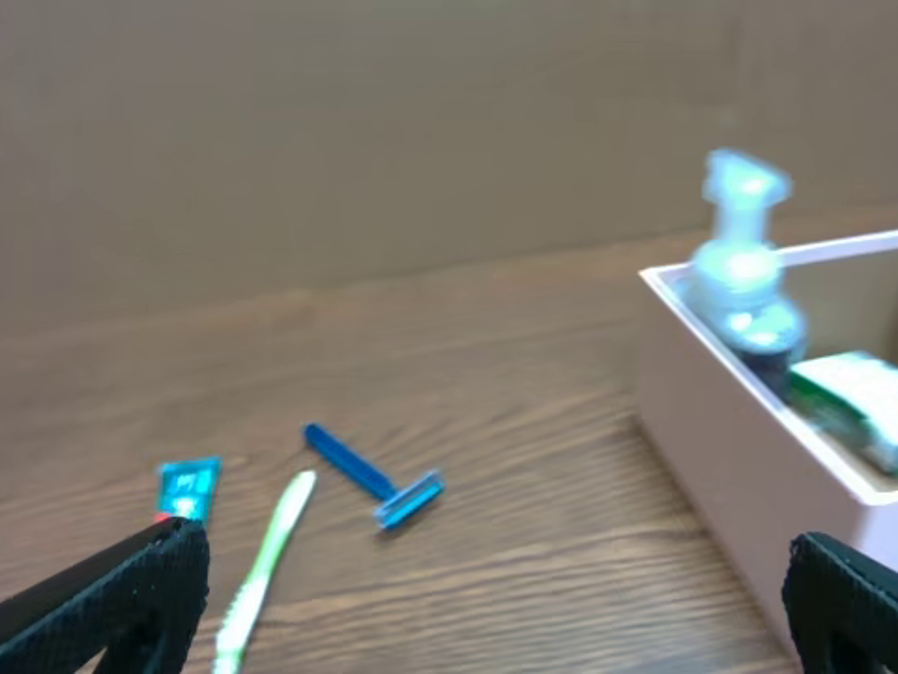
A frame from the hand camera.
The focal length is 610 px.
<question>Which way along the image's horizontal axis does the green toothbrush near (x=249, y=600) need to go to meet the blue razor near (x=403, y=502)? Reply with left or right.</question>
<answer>Right</answer>
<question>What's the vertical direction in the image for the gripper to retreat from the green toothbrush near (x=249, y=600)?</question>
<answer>Up</answer>
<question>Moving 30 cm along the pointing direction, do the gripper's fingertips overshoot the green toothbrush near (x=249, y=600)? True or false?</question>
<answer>True</answer>
